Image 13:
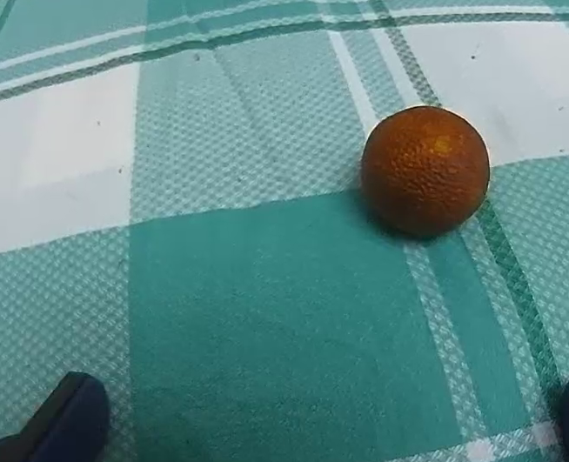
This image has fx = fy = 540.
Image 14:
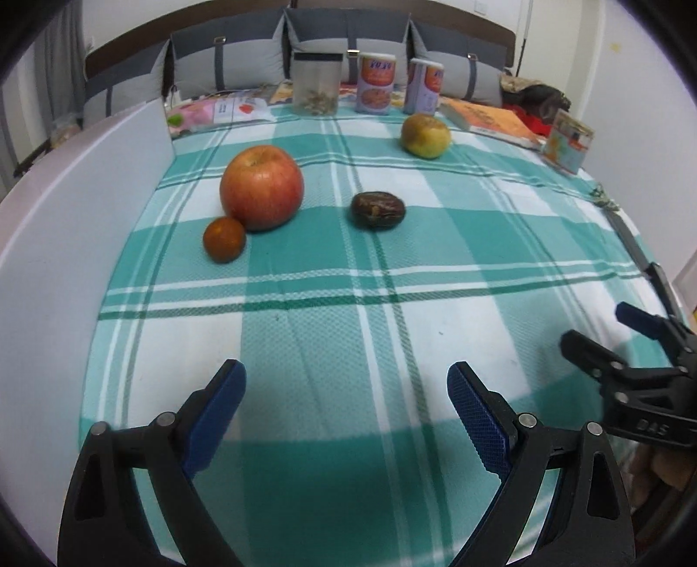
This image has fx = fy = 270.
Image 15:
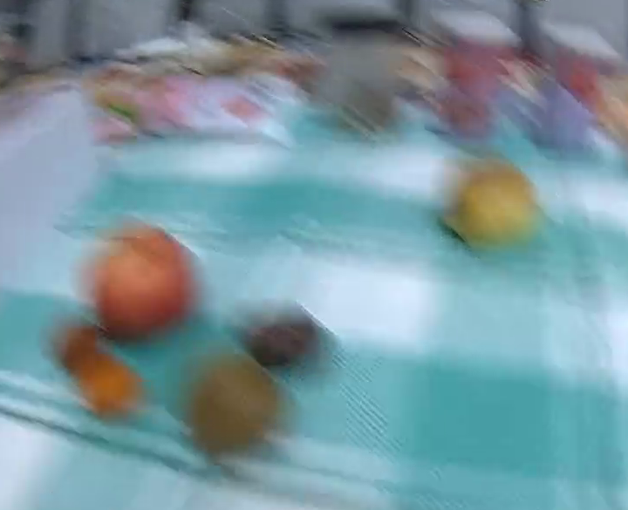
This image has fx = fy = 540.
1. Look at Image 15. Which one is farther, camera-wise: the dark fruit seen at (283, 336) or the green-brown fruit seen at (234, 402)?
That would be the dark fruit.
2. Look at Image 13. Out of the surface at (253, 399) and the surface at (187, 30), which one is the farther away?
the surface at (187, 30)
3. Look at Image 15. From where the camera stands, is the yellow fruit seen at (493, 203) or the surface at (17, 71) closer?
The yellow fruit seen at (493, 203) is nearer.
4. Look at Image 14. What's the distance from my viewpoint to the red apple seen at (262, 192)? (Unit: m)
It's roughly 0.17 metres from the lens.
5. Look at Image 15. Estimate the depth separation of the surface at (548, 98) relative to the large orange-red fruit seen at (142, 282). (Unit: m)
My estimate is 0.20 metres.
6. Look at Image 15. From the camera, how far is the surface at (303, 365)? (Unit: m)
Around 0.25 metres.
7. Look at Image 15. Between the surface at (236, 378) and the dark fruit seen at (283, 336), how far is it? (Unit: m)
Close to 0.05 metres.
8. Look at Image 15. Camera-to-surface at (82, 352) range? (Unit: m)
Roughly 0.27 metres.
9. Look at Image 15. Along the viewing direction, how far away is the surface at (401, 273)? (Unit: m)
Maybe 0.32 metres.
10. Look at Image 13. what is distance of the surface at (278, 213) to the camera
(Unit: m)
0.14 metres or so.
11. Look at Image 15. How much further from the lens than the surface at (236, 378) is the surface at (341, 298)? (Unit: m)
Approximately 0.10 metres.
